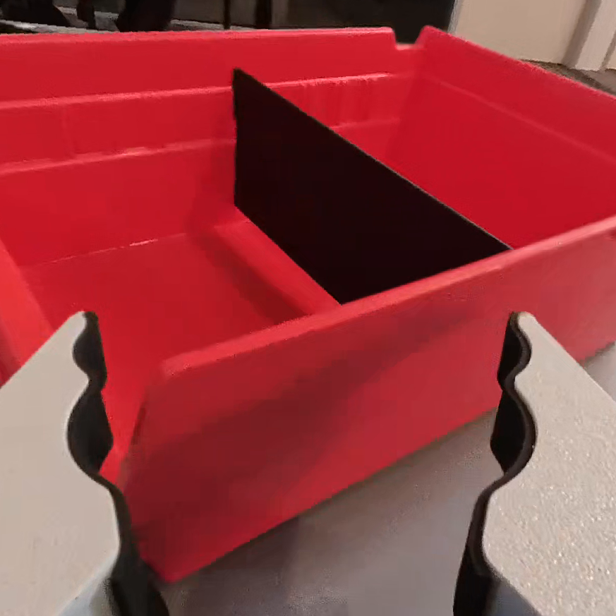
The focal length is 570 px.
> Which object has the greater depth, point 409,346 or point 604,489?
point 409,346
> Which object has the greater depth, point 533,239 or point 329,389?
point 533,239
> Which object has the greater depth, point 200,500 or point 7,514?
point 200,500
